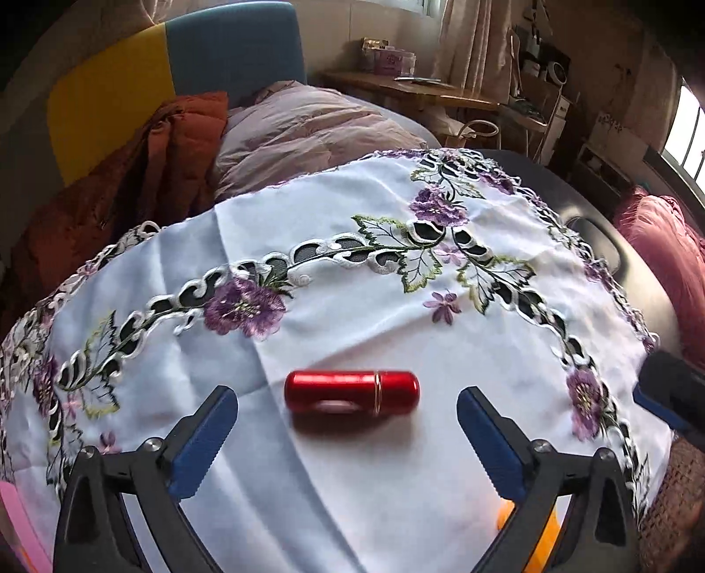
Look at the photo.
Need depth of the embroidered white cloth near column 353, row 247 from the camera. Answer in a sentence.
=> In camera coordinates, the embroidered white cloth near column 353, row 247 has a depth of 21.7 centimeters.
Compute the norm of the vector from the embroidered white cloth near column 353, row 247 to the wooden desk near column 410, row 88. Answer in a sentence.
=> From the embroidered white cloth near column 353, row 247 to the wooden desk near column 410, row 88 it is 72.1 centimeters.
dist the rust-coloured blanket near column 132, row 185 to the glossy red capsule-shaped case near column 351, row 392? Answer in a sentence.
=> The distance of the rust-coloured blanket near column 132, row 185 from the glossy red capsule-shaped case near column 351, row 392 is about 47.7 centimeters.
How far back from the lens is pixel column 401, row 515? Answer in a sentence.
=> The camera is separated from pixel column 401, row 515 by 11.2 centimeters.
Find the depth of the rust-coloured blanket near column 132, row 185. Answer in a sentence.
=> As far as I can tell, the rust-coloured blanket near column 132, row 185 is 31.6 centimeters from the camera.
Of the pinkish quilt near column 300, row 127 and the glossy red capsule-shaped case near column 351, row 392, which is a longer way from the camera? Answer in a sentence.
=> Of the two, the pinkish quilt near column 300, row 127 and the glossy red capsule-shaped case near column 351, row 392, the farther is the pinkish quilt.
